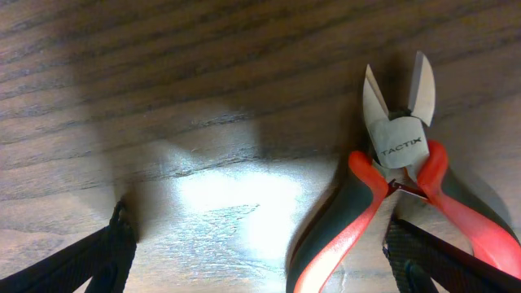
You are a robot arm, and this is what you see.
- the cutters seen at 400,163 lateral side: right
